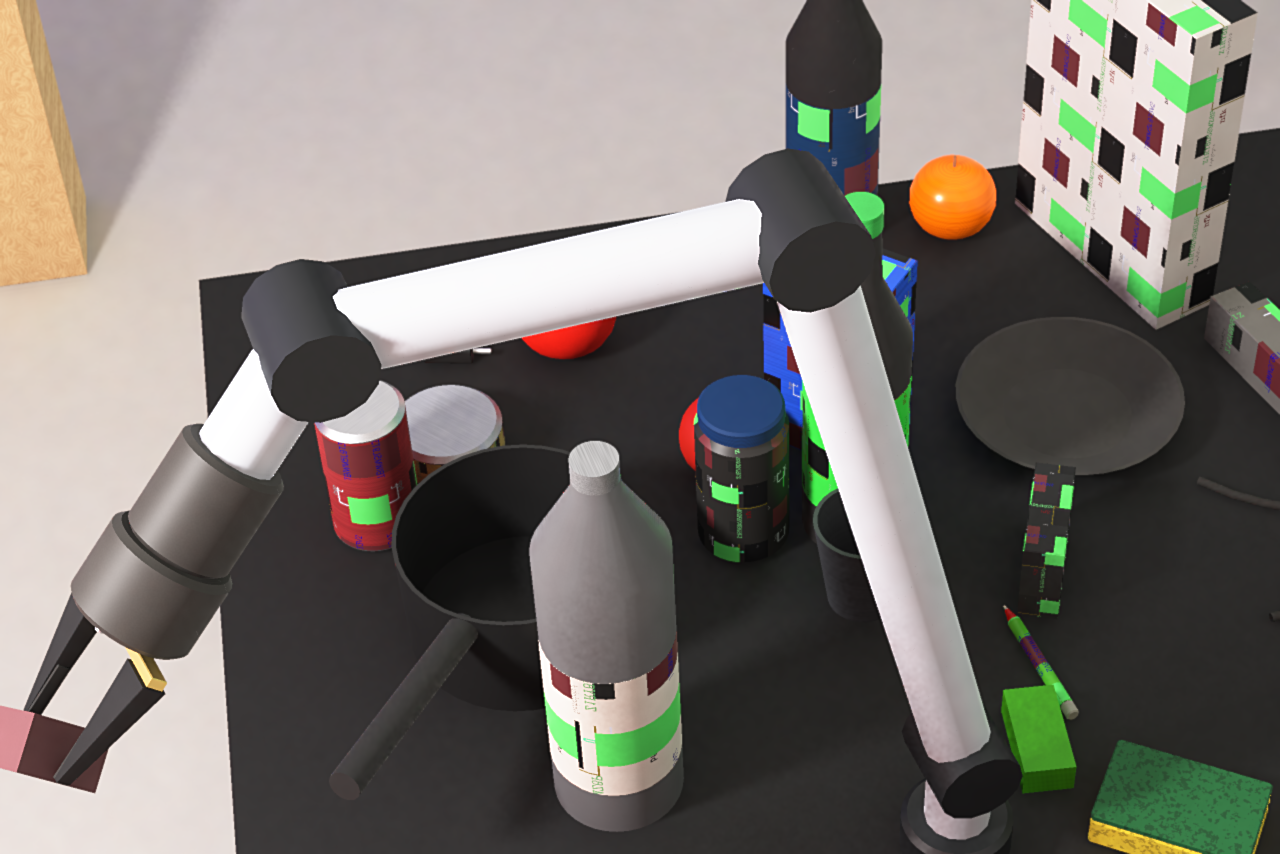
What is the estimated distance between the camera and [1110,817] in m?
1.65

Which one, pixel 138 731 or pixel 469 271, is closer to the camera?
pixel 469 271

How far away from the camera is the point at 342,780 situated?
1.58 metres

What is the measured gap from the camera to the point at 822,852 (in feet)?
5.48

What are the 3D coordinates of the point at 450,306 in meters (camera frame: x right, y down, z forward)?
(-0.092, -0.058, 1.229)

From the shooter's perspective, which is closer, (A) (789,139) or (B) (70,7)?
(A) (789,139)

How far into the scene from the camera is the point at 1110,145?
196.4 cm

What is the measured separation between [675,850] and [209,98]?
6.342 feet

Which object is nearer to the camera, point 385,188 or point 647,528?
point 647,528

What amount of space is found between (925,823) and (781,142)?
172.8cm

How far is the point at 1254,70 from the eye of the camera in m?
3.32

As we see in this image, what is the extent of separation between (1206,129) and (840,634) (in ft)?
1.54

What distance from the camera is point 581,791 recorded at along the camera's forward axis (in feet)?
5.48

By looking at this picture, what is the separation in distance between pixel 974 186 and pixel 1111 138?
0.14m

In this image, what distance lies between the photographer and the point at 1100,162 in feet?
6.52

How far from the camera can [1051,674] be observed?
1.76 m

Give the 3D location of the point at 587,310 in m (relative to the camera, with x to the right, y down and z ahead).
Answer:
(-0.026, -0.057, 1.234)
